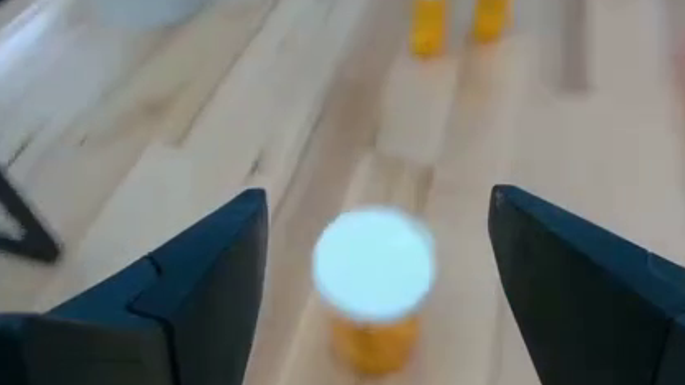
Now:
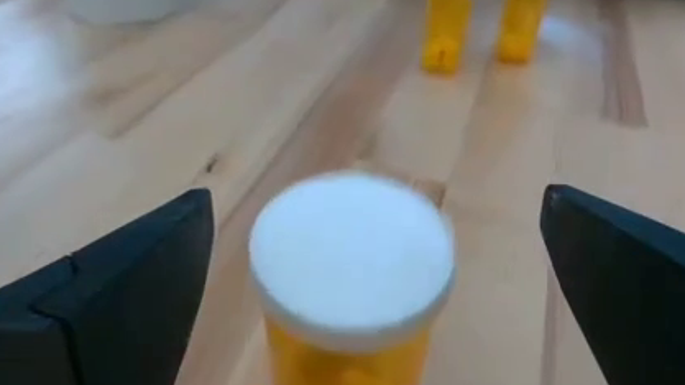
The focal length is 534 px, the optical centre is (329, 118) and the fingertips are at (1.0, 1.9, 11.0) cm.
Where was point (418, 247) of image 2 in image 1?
[409, 261]
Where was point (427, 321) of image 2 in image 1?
[418, 308]
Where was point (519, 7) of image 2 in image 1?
out of view
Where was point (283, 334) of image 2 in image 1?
[333, 314]
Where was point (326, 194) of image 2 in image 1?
[353, 226]
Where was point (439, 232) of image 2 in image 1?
[422, 250]
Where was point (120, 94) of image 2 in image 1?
[169, 103]
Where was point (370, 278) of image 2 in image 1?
[383, 284]
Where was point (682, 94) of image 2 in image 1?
[625, 56]
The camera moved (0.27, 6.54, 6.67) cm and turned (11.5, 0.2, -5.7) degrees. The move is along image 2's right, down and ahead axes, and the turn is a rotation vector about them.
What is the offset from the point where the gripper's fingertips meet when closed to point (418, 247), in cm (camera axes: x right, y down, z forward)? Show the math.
Same point in image 1: (409, 261)
Lens distortion: small
With the camera's turn undone = (409, 261) rotated by (-11.5, -0.2, 5.7) degrees = (392, 392)
Disparity in y = 392 - 247 = 145 px
Pixels from centre = 392 - 118 = 274 px
Depth = (focal length * move down - pixels from centre * move ahead) / disparity = (534 * 6.54 - 274 * 6.67) / 145 = (3492.36 - 1827.58) / 145 = 1664.78 / 145 = 11.5 cm
Right of the camera = (x - centre x) * depth / focal length = (418 - 329) * 11.5 / 534 = 1.9 cm
Down from the camera = (y - centre y) * depth / focal length = (247 - 118) * 11.5 / 534 = 2.8 cm
From the fingertips = (right, down, depth) - fingertips = (1.9, 2.8, 11.5) - (1.0, 1.9, 11.0) = (0.9, 0.9, 0.5) cm
Between the fingers? yes
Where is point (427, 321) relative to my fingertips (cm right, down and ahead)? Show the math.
Same point in image 1: (418, 308)
Lens distortion: small
With the camera's turn undone = (418, 308) rotated by (-11.5, -0.2, 5.7) degrees = (398, 449)
Disparity in y = 449 - 321 = 128 px
Pixels from centre = 449 - 118 = 331 px
Depth = (focal length * move down - pixels from centre * move ahead) / disparity = (534 * 6.54 - 331 * 6.67) / 128 = (3492.36 - 2207.77) / 128 = 1284.59 / 128 = 10.0 cm
Right of the camera = (x - centre x) * depth / focal length = (427 - 329) * 10.0 / 534 = 1.8 cm
Down from the camera = (y - centre y) * depth / focal length = (321 - 118) * 10.0 / 534 = 3.8 cm
From the fingertips = (right, down, depth) - fingertips = (1.8, 3.8, 10.0) - (1.0, 1.9, 11.0) = (0.8, 1.9, -1.0) cm
Between the fingers? maybe
